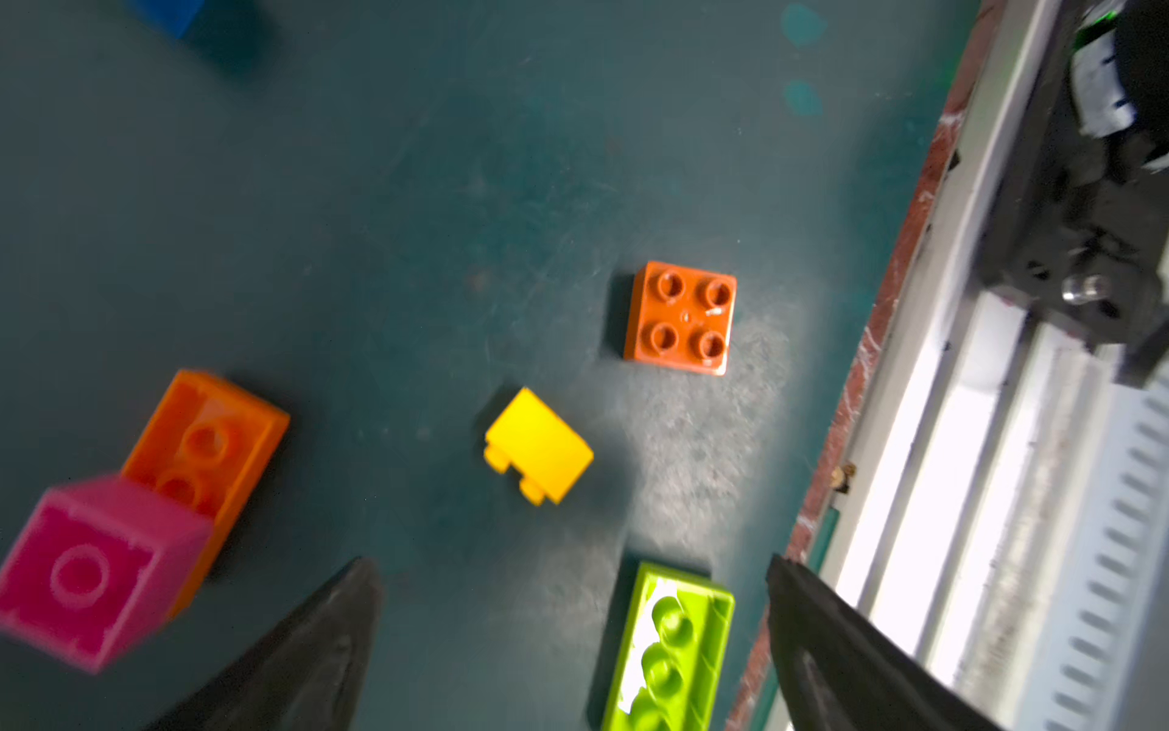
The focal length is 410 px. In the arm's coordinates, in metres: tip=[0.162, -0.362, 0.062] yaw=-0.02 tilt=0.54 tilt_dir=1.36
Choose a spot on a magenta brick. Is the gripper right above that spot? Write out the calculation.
Magenta brick: pixel (107, 549)
Going straight down, the gripper lands at: (562, 515)
Offset right in the image ≈ -0.119 m
Offset up in the image ≈ 0.005 m, ignoring height (the point only appears below the landing spot because of the viewpoint)
Image right, in the arm's axes = (cos(yaw), sin(yaw)) = (cos(-0.02), sin(-0.02)) = (1.000, -0.020)
Image up, in the arm's axes = (-sin(yaw), cos(yaw)) = (0.020, 1.000)
Move = offset right × image right + offset up × image up = -0.119 × (1.000, -0.020) + 0.005 × (0.020, 1.000) = (-0.119, 0.007) m
Target = tip + move = (0.162, -0.362) + (-0.119, 0.007) = (0.043, -0.355) m
Distance to move = √((-0.119)² + 0.007²) = 0.119 m
Lined up (within 0.02 m)? 0.119 ≥ 0.02, so no
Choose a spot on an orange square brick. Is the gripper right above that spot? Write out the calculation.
Orange square brick: pixel (684, 300)
Going straight down, the gripper lands at: (562, 515)
Offset right in the image ≈ 0.039 m
Offset up in the image ≈ 0.070 m
Image right, in the arm's axes = (cos(yaw), sin(yaw)) = (cos(-0.02), sin(-0.02)) = (1.000, -0.020)
Image up, in the arm's axes = (-sin(yaw), cos(yaw)) = (0.020, 1.000)
Move = offset right × image right + offset up × image up = 0.039 × (1.000, -0.020) + 0.070 × (0.020, 1.000) = (0.040, 0.069) m
Target = tip + move = (0.162, -0.362) + (0.040, 0.069) = (0.202, -0.293) m
Distance to move = √(0.040² + 0.069²) = 0.080 m
Lined up (within 0.02 m)? 0.080 ≥ 0.02, so no
